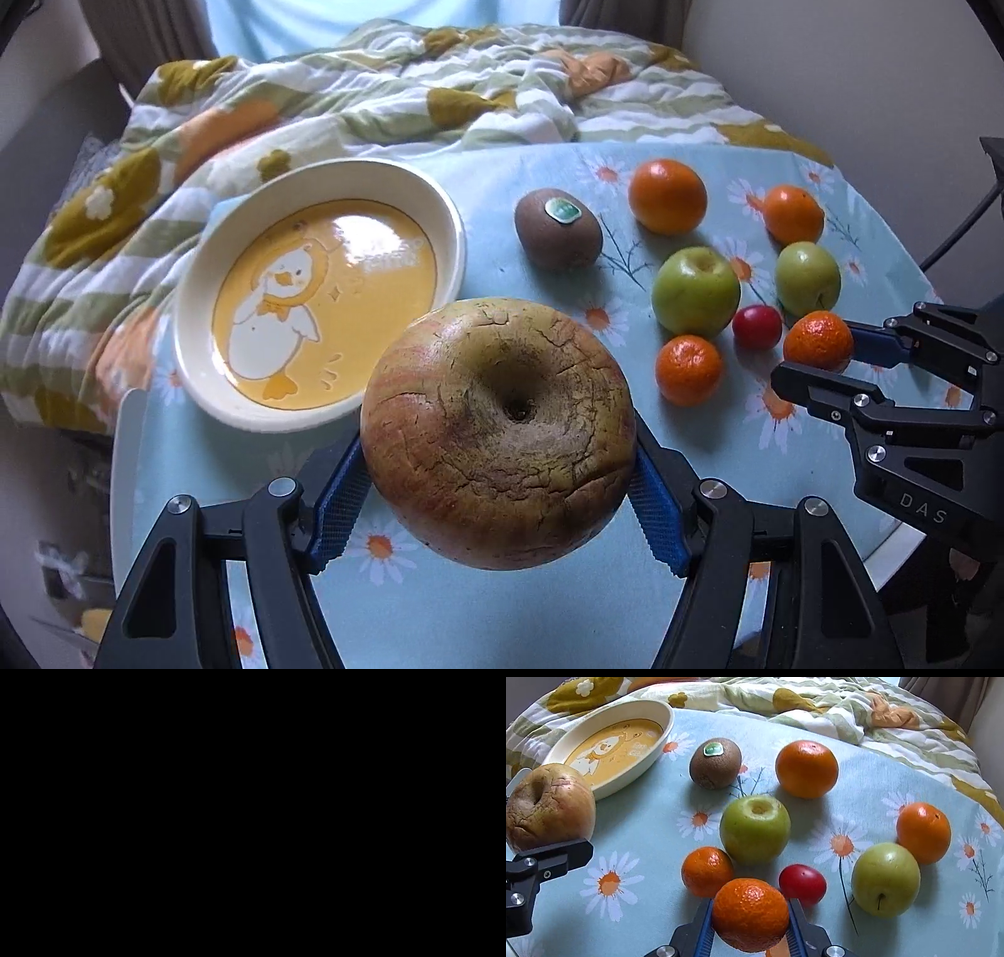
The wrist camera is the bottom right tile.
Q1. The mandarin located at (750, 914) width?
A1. ~3.4 cm

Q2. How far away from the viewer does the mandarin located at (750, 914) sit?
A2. ~9.6 cm

